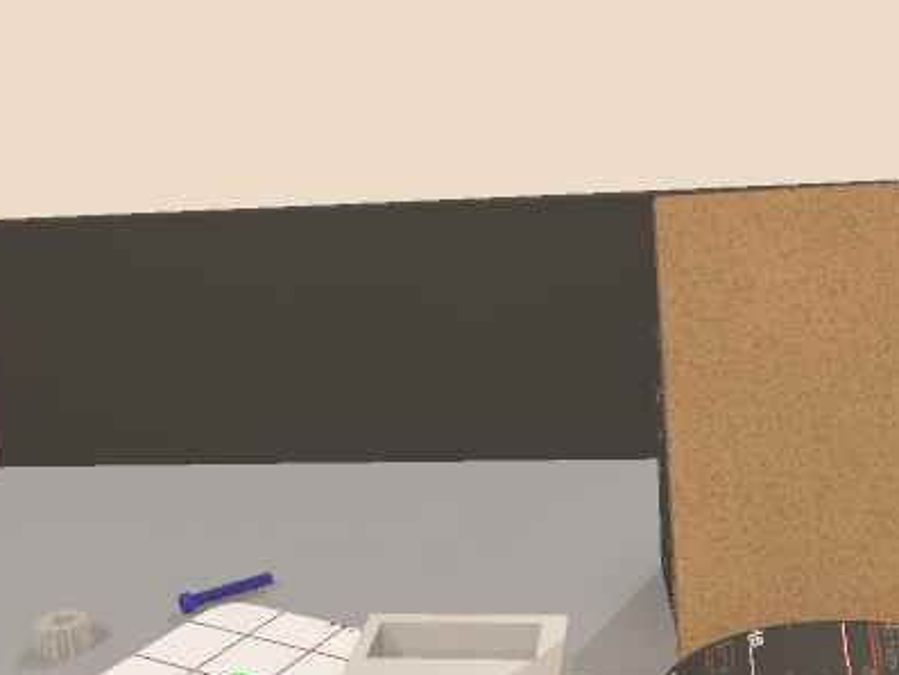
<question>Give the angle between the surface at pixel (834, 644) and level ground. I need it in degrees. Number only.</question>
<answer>55</answer>
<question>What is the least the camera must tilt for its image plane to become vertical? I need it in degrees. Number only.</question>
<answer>14</answer>
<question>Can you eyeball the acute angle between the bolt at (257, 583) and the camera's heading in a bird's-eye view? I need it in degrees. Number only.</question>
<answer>59</answer>
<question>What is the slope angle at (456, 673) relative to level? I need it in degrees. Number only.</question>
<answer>0</answer>
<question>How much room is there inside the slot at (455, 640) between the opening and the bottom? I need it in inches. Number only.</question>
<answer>0.4</answer>
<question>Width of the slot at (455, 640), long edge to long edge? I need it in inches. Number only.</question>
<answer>1.1</answer>
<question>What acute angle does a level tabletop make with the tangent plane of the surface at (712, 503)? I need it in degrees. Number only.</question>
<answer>72</answer>
